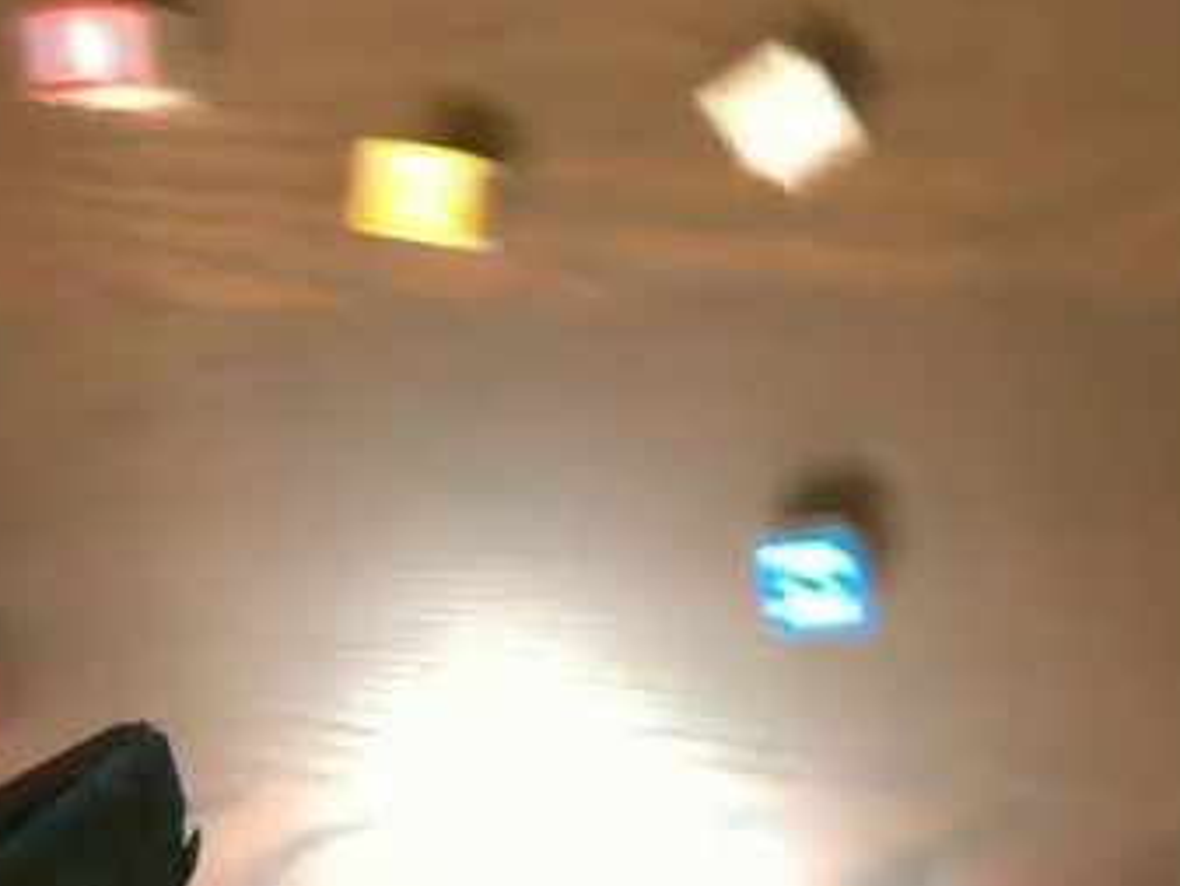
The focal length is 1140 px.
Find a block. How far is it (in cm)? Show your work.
Pixel: (779, 110)
Endpoints: (732, 153), (835, 82)
Apparent size = √((835 - 732)² + (153 - 82)²) = 125 px
Real size ≈ 3.8 cm
Distance from the camera = focal length · real size / apparent size = 1140 · 3.8 / 125 = 34.7 cm
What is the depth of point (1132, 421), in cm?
36.8
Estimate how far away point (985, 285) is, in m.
0.372
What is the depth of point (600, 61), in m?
0.385
